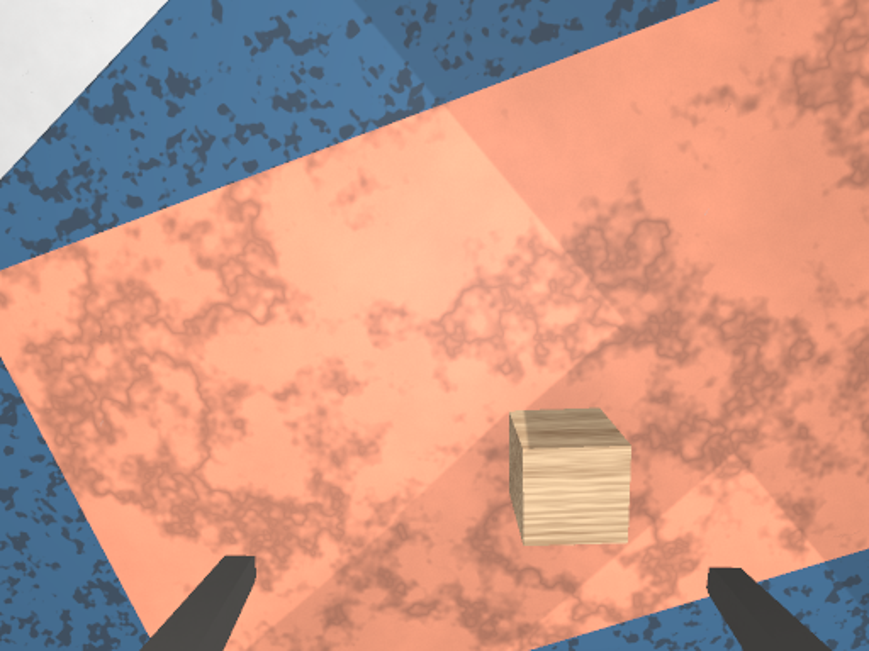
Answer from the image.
[request] how far away is the block located at (569, 477) from the camera in this shot
(Unit: cm) Round it. Digits only.
[reply] 23
[request] What is the lateral distance, with direction, from the gripper tips to the block located at (569, 477), in cm? Round it. Digits only. Positive means right.
[reply] 4
[request] How should the TCP move vertically in its camera image, up or down, to point straight at the point at (179, 7)?
[reply] up
